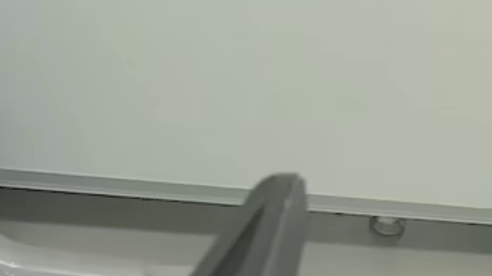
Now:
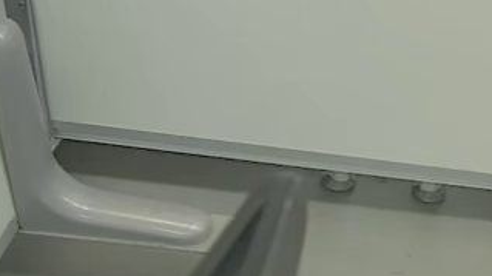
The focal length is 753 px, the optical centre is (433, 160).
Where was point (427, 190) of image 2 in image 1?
[386, 223]
